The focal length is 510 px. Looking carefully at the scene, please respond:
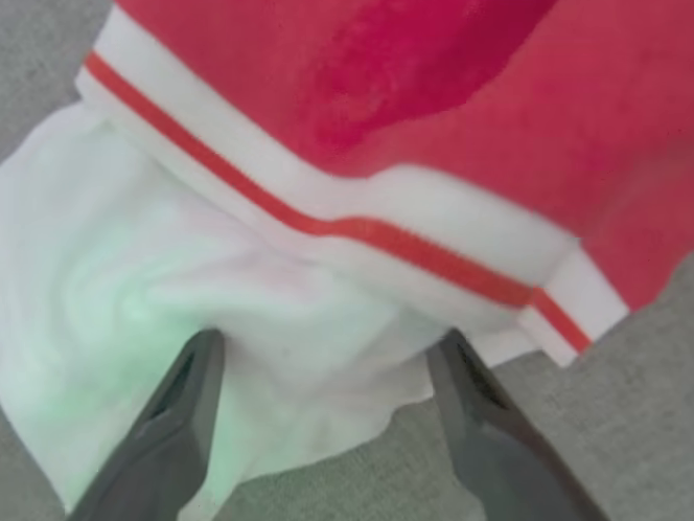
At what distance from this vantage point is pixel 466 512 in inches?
4.77

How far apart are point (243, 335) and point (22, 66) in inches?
3.69

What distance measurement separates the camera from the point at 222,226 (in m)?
0.111

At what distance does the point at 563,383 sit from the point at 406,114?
68mm

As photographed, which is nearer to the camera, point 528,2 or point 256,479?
point 528,2

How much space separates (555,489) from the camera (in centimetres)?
6.4

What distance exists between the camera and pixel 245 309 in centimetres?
10.5

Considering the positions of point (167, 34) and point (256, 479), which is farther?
point (256, 479)

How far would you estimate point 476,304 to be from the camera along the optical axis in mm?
99

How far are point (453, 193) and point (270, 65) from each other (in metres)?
0.046

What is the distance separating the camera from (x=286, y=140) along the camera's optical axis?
4.21 inches

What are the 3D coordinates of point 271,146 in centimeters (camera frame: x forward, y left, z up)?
(10.7, 1.6, 2.4)

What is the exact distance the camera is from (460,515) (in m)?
0.121

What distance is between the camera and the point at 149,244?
0.366 feet

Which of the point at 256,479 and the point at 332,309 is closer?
the point at 332,309

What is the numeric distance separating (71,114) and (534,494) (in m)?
0.117

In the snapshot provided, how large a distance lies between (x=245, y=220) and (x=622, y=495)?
4.14 inches

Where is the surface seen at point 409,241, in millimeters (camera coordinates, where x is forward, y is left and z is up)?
(97, -11, 4)

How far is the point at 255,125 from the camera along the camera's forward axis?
10.7cm

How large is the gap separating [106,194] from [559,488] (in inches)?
4.02

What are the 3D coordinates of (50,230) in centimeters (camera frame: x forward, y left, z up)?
(11.4, 6.7, 0.7)
